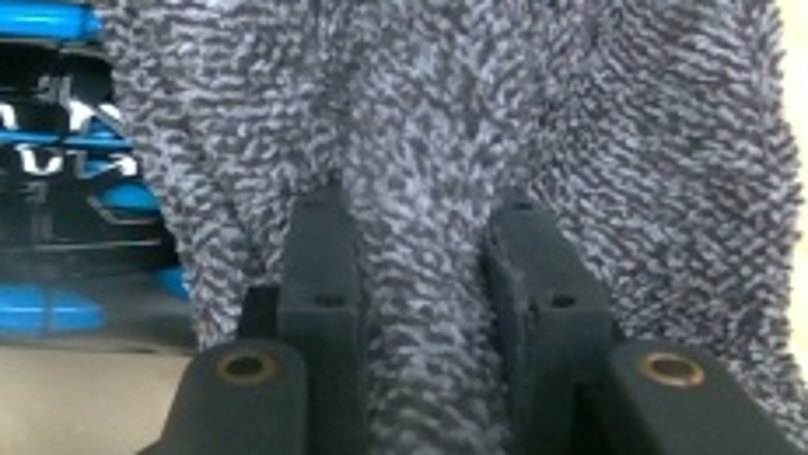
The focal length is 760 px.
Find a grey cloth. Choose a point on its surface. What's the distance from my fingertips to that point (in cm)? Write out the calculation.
Where the fingertips would meet: at (405, 246), depth ≈ 11.2 cm
Grey cloth: at (445, 117), depth ≈ 9.7 cm
Forward = object depth - fingertip depth = 9.7 - 11.2 = -1.5 cm
Right of the fingertips ≈ 0.4 cm
Down from the fingertips ≈ -1.7 cm
Straight-line distance = √(forward² + right² + down²) = √((-1.5)² + 0.4² + (-1.7)²) = 2.3 cm
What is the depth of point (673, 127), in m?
0.105
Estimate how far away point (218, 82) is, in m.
0.096
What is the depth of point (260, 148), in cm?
9.7
